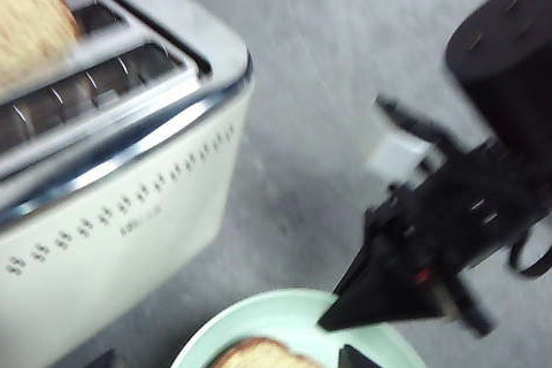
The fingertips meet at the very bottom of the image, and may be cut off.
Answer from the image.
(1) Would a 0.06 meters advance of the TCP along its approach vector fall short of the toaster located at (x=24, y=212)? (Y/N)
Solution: Y
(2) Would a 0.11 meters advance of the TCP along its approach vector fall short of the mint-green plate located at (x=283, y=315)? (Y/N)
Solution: Y
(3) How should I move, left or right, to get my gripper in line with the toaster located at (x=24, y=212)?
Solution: Left, I think.
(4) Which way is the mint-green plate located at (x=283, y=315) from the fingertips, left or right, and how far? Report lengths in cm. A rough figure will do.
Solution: Roughly 4 centimeters right for the mint-green plate located at (x=283, y=315).
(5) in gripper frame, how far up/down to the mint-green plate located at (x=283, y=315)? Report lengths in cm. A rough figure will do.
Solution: The TCP, moving up or down in the end effector's frame to center on the mint-green plate located at (x=283, y=315), needs to go 11 centimeters down.
